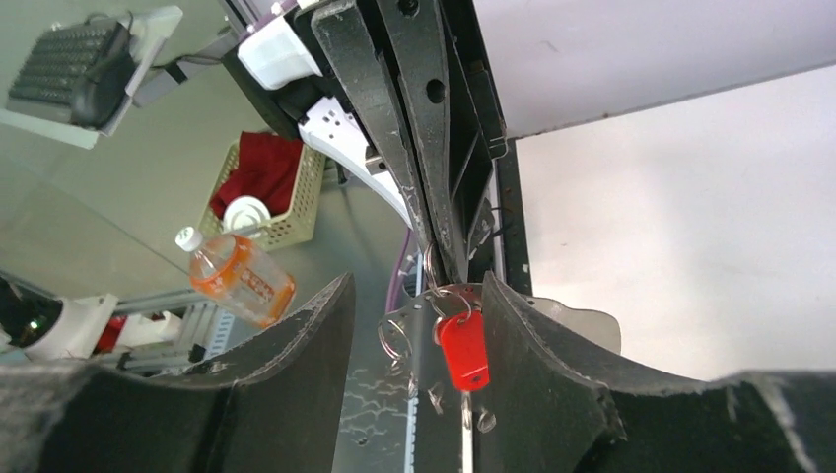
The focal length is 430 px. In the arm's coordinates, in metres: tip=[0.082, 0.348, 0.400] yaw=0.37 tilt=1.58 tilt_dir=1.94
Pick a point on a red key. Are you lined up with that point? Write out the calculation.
Red key: pixel (459, 329)
Going straight down, the gripper lands: below the picture
Offset right in the picture: about 0.004 m
Offset up in the picture: about 0.000 m
Picture right, in the arm's axes = (cos(yaw), sin(yaw)) = (cos(0.37), sin(0.37)) = (0.932, 0.362)
Picture up, in the arm's axes = (-sin(yaw), cos(yaw)) = (-0.362, 0.932)
Move = offset right * picture right + offset up * picture up = 0.004 * (0.932, 0.362) + 0.000 * (-0.362, 0.932) = (0.004, 0.001) m
Target = tip + move = (0.082, 0.348) + (0.004, 0.001) = (0.086, 0.349) m
Distance to move = sqrt(0.004^2 + 0.001^2) = 0.004 m
Lined up (within 0.02 m)? 0.004 < 0.02, so yes
